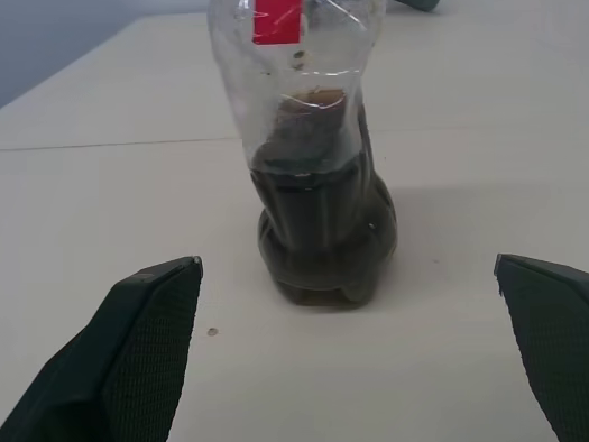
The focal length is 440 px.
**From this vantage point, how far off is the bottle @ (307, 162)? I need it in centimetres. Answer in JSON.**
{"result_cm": 13.4}

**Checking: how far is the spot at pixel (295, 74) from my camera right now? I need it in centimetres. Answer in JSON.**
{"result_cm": 12.4}

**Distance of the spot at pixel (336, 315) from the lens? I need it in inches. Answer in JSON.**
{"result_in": 6.8}

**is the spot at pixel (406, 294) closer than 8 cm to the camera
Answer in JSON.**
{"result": false}

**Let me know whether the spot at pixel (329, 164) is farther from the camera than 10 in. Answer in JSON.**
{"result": false}

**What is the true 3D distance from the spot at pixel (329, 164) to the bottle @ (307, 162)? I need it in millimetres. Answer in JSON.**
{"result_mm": 7}

